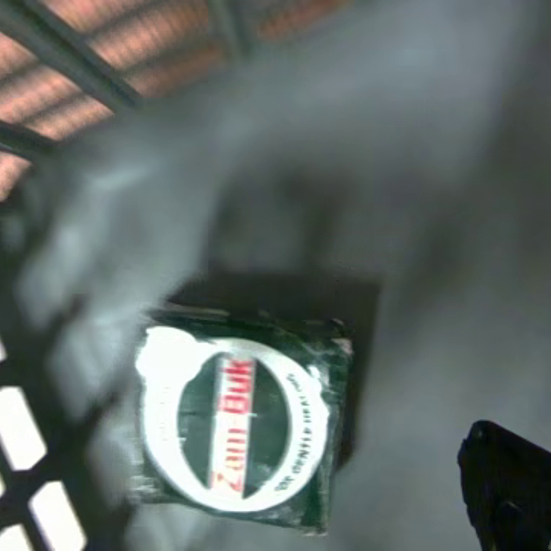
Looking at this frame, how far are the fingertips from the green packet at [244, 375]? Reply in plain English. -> Around 54 millimetres to the green packet at [244, 375].
